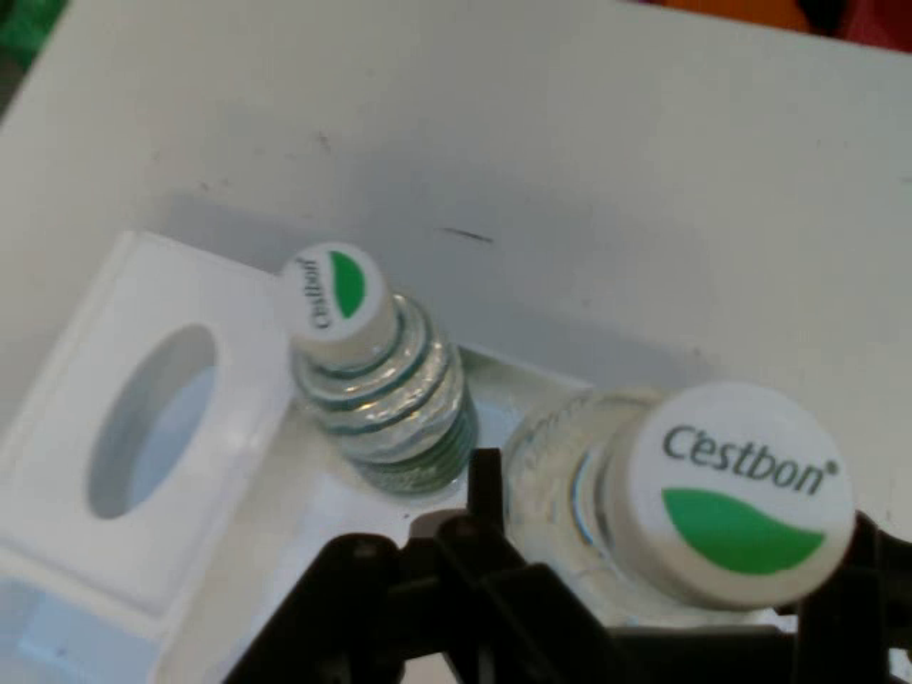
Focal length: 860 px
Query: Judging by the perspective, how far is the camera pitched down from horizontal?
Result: 67 deg
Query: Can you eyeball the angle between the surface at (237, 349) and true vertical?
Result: 89 deg
